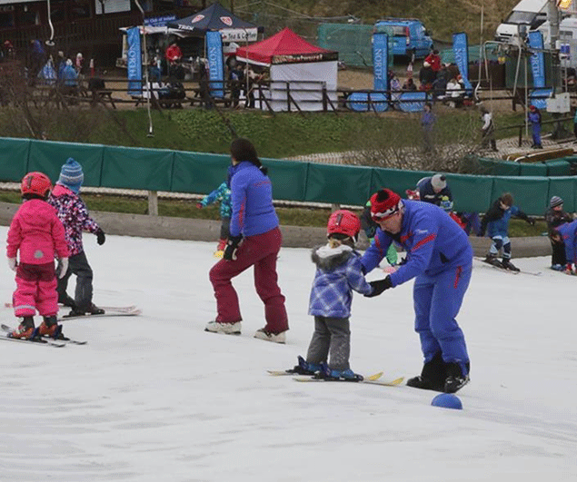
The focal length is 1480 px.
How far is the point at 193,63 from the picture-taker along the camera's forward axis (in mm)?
46656

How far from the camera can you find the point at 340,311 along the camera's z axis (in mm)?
11539

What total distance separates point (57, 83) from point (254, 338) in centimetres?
2196

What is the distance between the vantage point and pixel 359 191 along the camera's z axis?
25.8m

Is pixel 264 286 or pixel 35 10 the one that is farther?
pixel 35 10

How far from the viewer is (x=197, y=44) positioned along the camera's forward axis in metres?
49.7

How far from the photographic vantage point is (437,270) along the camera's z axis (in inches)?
457

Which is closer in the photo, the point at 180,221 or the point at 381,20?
the point at 180,221

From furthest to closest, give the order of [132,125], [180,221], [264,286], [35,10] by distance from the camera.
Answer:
[35,10] > [132,125] > [180,221] > [264,286]

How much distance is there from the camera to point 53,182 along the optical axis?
25969 millimetres

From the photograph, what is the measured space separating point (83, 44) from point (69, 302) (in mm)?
35237

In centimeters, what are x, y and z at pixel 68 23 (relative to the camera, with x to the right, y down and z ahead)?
(-740, -734, 4966)

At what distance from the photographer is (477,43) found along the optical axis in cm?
5903

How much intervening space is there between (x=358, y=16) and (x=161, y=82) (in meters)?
21.3

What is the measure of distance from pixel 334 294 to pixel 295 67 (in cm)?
3117

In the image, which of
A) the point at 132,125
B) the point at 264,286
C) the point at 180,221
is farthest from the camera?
the point at 132,125

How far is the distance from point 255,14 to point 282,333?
4390 cm

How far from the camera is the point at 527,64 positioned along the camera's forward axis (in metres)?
43.2

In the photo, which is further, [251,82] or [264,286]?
[251,82]

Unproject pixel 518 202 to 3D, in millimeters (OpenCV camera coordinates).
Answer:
(4223, -701, 27094)

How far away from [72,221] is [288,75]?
93.1 feet

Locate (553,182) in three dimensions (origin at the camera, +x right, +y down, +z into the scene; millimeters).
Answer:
(4890, -1072, 27188)

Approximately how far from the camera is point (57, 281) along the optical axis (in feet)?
47.9
